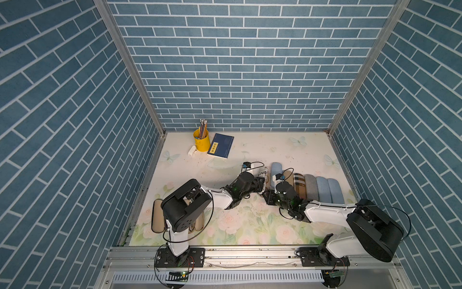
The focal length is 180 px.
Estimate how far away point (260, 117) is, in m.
1.172
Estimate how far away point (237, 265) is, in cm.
74.4
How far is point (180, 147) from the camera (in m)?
1.144
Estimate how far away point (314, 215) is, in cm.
60.3
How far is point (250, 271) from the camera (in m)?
0.724
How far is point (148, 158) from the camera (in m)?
1.095
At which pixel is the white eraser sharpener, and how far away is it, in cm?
(193, 150), 108.5 cm
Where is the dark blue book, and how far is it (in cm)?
(221, 145), 113.5 cm
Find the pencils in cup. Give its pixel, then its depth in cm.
(203, 123), 104.2 cm
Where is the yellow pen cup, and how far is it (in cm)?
(202, 145), 106.3 cm
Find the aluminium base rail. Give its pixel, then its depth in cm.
(277, 268), 73.0 cm
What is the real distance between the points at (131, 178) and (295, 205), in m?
0.812
